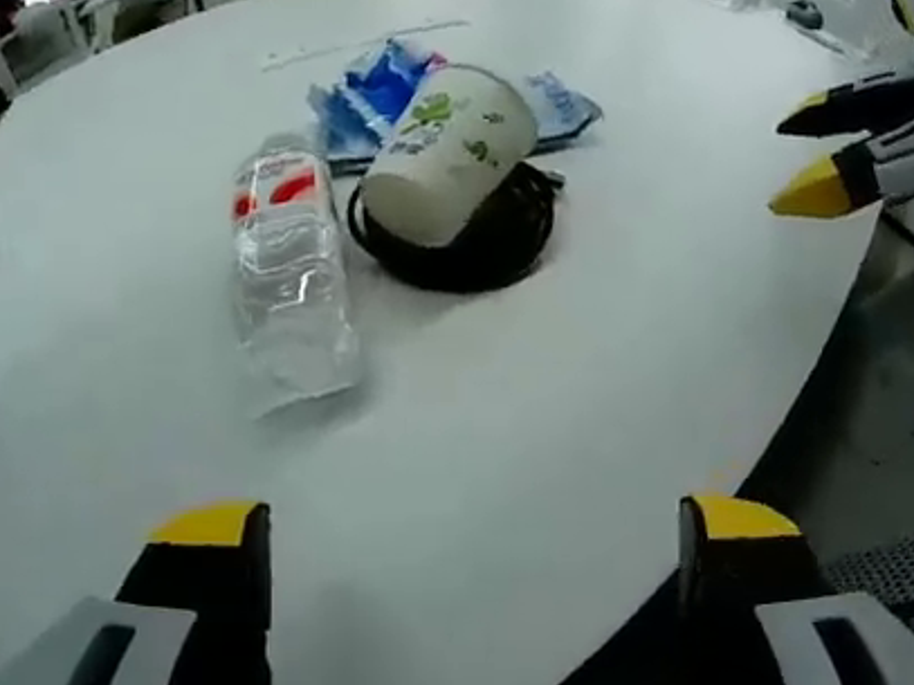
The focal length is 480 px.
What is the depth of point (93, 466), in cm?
15.8
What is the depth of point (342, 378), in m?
0.194
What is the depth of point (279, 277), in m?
0.176
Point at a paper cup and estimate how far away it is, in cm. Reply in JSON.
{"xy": [465, 131], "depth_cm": 21.5}
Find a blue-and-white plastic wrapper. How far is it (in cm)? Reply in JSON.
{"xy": [355, 108], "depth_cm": 33.6}
